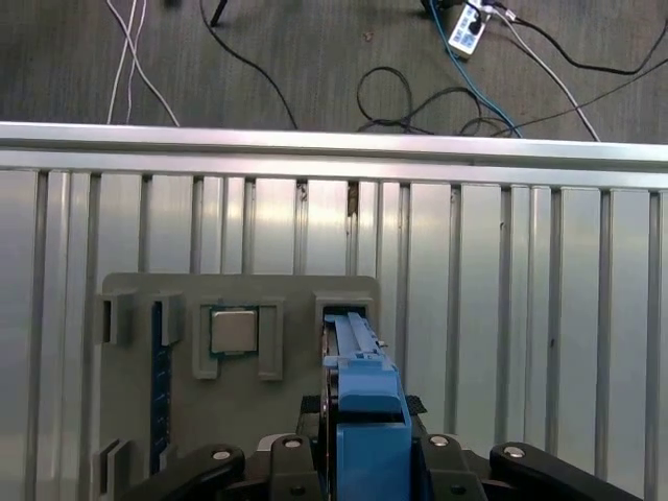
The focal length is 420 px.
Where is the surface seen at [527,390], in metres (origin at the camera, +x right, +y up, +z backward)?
(0.153, -0.106, -0.322)

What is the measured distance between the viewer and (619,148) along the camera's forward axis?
322 millimetres

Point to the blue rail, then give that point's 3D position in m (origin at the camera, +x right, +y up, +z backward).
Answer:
[360,408], at (0.009, -0.046, -0.123)

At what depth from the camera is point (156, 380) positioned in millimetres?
286

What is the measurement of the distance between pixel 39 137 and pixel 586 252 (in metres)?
0.435

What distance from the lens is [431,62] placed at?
1186mm

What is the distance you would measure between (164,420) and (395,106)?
3.560 ft

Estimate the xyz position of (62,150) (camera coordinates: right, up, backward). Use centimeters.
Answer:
(-21.3, 8.3, -32.4)

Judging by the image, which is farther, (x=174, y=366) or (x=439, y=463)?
(x=174, y=366)

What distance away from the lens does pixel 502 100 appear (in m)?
1.191

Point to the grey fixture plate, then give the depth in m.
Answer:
[136, 292], 0.307 m

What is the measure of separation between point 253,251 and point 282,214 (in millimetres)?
36

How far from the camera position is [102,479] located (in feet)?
0.934

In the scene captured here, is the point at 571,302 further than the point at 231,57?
No

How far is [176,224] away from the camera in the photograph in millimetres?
319

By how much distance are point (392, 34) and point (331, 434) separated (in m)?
1.273

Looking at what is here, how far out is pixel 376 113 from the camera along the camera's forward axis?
118.6cm

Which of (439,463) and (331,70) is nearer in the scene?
(439,463)

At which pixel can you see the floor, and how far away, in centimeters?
[397, 84], 118.6 centimeters

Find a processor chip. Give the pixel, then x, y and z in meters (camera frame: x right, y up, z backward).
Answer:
(231, 331), at (-0.072, -0.055, -0.299)

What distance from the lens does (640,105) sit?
1.204 meters
